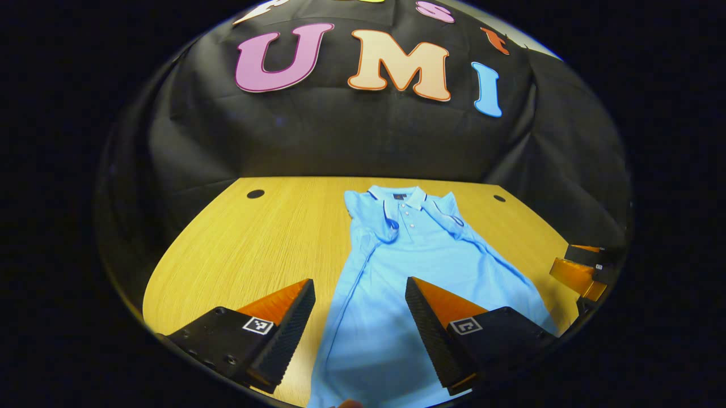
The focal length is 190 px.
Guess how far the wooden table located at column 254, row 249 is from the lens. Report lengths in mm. 268 mm.
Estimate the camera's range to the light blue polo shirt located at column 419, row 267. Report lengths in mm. 260 mm.
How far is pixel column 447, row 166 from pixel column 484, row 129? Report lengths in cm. 23.2 cm.
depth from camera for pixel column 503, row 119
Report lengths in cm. 47.7 cm.
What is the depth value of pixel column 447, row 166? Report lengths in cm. 59.5 cm.
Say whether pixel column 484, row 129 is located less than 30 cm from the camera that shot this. No.
